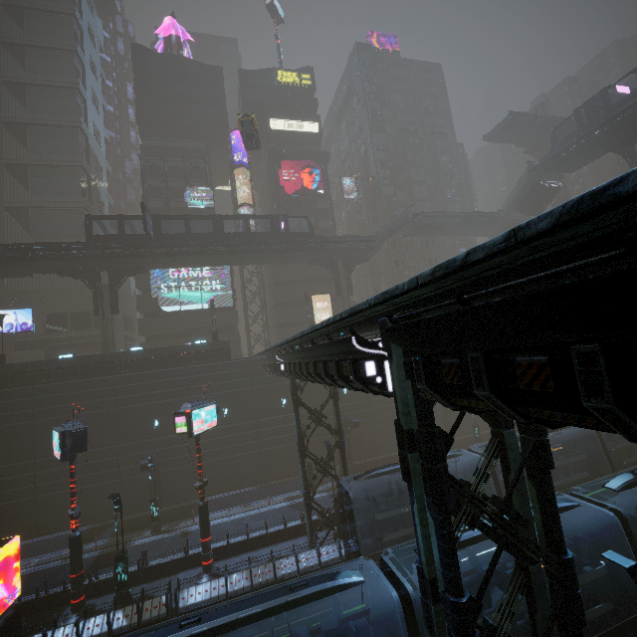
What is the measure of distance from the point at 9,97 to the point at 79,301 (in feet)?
96.4

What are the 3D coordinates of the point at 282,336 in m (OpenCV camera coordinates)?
(-4.98, 2.52, 43.62)

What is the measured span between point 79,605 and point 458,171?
68.6 meters

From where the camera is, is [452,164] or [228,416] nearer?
[228,416]

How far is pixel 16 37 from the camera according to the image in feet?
145

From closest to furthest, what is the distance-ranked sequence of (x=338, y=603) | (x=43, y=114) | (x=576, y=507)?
1. (x=338, y=603)
2. (x=576, y=507)
3. (x=43, y=114)

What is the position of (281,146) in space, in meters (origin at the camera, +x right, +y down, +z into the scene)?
(-5.75, -26.46, 49.09)

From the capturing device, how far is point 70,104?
45.5 metres

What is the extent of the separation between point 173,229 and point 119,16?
71.5m

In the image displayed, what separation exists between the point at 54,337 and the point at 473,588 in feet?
161

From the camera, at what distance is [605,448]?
19500 mm

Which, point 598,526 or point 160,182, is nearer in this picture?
point 598,526

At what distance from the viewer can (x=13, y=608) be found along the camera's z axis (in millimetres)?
15359

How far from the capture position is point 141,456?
91.8 feet

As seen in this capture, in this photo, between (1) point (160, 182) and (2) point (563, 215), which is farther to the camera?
(1) point (160, 182)

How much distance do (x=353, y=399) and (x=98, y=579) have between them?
77.6 ft

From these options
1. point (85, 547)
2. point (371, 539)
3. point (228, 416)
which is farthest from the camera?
point (228, 416)

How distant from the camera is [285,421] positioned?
31.7 metres

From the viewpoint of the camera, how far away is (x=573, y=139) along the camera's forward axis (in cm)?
3391

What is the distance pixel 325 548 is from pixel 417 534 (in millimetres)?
13925

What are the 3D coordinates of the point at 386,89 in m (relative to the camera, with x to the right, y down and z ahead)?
(11.85, -39.89, 55.38)

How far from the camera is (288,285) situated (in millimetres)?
44906

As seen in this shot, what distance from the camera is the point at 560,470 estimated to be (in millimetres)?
21250
